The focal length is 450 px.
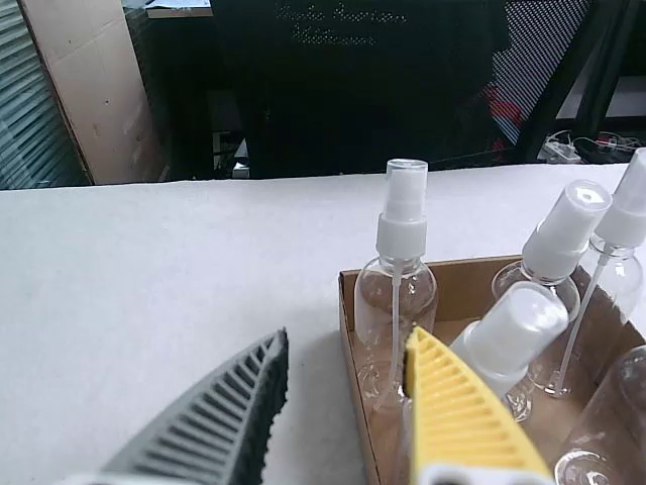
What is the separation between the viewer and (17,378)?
30.7 cm

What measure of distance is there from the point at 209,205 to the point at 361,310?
0.928 ft

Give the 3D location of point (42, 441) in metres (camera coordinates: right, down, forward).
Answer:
(-0.168, 0.117, 0.270)

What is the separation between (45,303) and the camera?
0.36 m

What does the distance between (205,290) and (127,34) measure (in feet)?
4.06

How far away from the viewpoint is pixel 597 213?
17.9 centimetres

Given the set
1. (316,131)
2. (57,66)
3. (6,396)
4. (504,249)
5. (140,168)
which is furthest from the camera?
(140,168)

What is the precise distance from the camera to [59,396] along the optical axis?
295 millimetres

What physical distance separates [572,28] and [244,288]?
1.664 ft

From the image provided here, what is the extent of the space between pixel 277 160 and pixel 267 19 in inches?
8.47

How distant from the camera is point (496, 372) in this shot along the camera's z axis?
14.9 cm

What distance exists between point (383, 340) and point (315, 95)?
1.441 feet

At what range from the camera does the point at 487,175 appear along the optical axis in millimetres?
516

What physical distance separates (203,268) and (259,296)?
0.07 m

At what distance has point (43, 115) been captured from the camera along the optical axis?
101.7 centimetres

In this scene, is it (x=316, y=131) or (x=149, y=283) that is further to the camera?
(x=316, y=131)

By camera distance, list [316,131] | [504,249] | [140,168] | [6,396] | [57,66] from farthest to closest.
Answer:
[140,168] > [57,66] > [316,131] > [504,249] > [6,396]

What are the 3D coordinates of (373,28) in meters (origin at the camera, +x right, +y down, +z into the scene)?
(0.057, -0.250, 0.531)

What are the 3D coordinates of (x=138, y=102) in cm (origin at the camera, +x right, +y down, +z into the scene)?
(-56.8, -43.0, 139.5)

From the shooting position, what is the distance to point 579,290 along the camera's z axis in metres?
0.25

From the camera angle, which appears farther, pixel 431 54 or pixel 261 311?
pixel 431 54

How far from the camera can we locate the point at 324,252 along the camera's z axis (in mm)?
410
